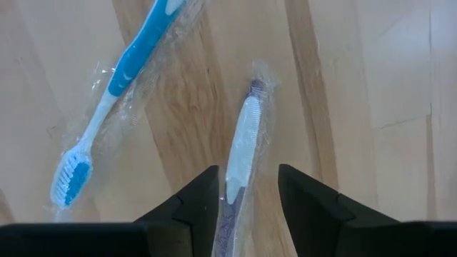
Query: lateral delta fingertips to the blue handle
Answer in a sentence.
Result: Compared with the fingertips, the blue handle sits off to the side by 5.8 cm to the left.
Query: The distance from the gripper fingertips to the toothbrush near (241, 157) is what? Answer in a sentence.
Result: The distance separating the toothbrush near (241, 157) from the fingertips is 2.2 cm.
Query: Tell me the up/down offset of the blue handle relative to the end effector's line of sight in the wrist image. Answer in a sentence.
Result: According to the wrist camera, the blue handle sits relative to the claw's center line at 5.1 cm up.
